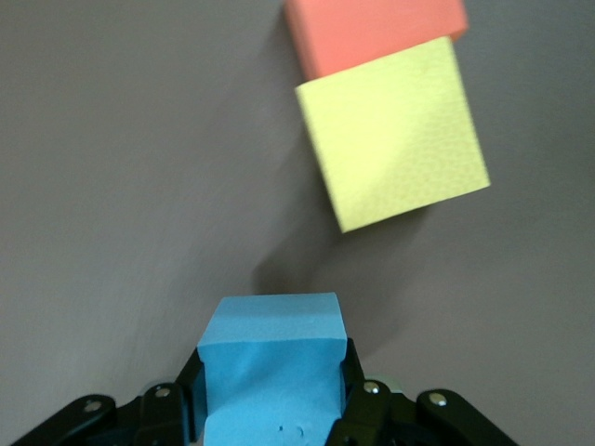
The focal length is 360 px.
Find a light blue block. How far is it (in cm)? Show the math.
Location: (271, 350)
Edge pixels: (205, 369), (339, 369)
Size in pixels = 339 - 205 = 134 px
Physical size: about 4.8 cm
Depth = focal length * physical size / size in pixels = 360 * 4.8 / 134 = 12.9 cm
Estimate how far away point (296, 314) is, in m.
0.153
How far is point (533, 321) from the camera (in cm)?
20.9
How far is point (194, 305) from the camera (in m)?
0.216
